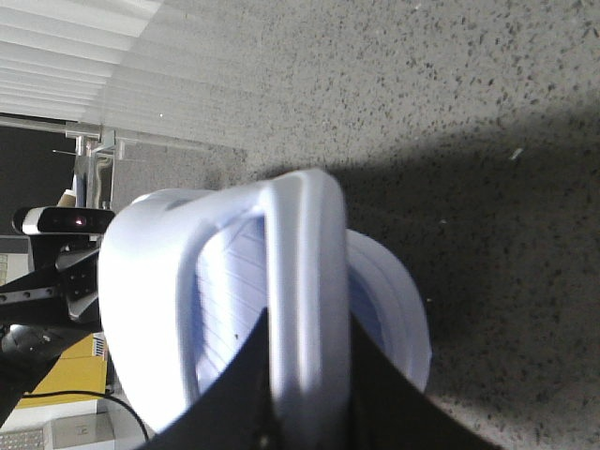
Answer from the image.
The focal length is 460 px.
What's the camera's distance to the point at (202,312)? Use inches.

Close to 6.7 in.

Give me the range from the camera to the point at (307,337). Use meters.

Roughly 0.080 m.

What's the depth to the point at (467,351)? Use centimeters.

I'd estimate 18.5 cm.

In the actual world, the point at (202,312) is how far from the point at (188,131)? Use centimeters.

It comes to 41.3 cm.

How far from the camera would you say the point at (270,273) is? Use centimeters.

Estimated at 8.7 cm.

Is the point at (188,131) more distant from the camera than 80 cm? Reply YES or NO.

NO

